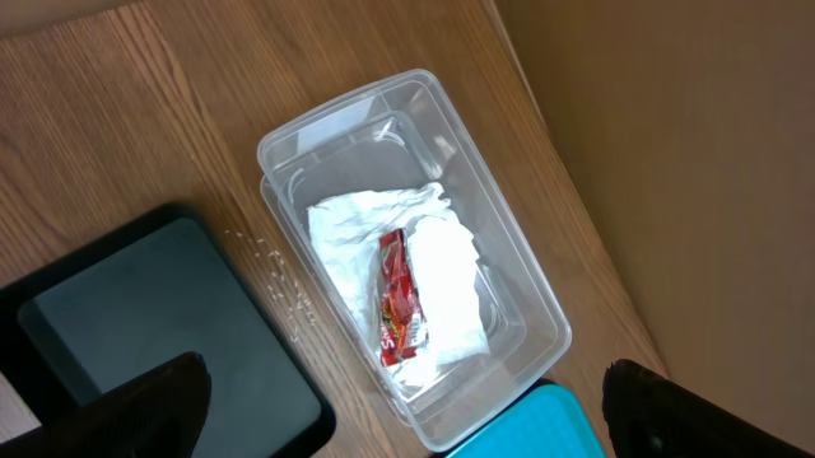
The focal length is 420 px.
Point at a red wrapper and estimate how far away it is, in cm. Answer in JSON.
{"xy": [403, 323], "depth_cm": 41.2}
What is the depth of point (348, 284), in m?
0.435
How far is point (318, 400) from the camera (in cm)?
42.7
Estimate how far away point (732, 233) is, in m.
0.417
